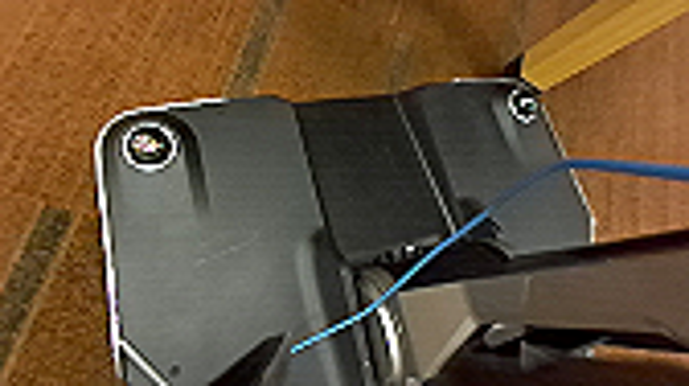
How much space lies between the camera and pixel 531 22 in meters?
1.01

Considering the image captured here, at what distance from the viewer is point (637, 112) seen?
1.23 meters

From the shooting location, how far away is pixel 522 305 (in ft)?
0.76

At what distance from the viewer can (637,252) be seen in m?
0.18

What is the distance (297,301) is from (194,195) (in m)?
0.16

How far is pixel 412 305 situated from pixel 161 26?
2.378 feet

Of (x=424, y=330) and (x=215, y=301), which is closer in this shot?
(x=424, y=330)

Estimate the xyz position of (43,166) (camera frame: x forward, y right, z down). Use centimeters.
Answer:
(61.5, -49.7, -4.5)

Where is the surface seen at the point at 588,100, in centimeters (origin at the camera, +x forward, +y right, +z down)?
(113.8, 74.6, -28.3)

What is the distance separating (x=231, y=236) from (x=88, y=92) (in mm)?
484

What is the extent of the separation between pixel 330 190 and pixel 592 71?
1.12 metres

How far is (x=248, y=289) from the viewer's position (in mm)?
385

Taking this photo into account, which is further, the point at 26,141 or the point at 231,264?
the point at 26,141

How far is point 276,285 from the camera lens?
0.39m

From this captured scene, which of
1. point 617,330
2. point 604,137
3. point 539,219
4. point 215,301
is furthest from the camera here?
point 604,137

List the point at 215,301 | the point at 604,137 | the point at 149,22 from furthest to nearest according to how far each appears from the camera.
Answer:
the point at 604,137 > the point at 149,22 > the point at 215,301

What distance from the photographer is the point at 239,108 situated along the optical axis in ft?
1.46

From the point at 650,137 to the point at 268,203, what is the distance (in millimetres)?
1366

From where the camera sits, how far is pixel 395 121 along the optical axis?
1.832 ft

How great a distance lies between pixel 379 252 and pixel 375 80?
542mm

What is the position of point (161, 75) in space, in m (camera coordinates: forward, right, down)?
(0.690, -0.337, -0.217)

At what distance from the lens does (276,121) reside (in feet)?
1.49
